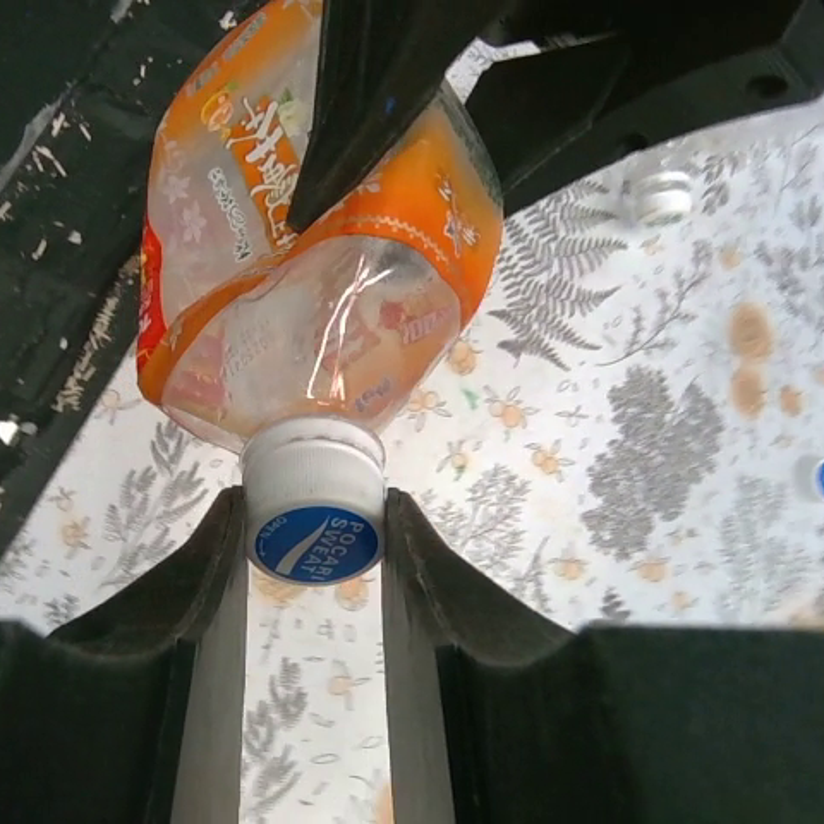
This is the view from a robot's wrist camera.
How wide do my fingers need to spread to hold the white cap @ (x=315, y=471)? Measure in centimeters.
2.7cm or so.

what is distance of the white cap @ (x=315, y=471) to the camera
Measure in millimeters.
130mm, roughly.

